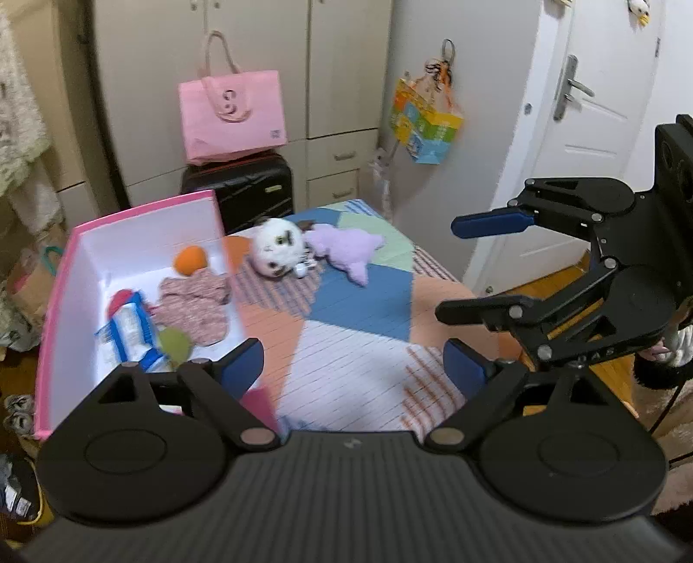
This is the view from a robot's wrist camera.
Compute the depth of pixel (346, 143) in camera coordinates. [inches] 49.2 inches
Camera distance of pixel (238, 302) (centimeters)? 38.2 centimeters
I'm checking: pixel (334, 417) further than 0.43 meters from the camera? no
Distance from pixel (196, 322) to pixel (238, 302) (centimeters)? 6.9 centimeters
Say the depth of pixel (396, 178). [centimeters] 131.0 centimeters
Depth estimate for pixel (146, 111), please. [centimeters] 75.4 centimeters
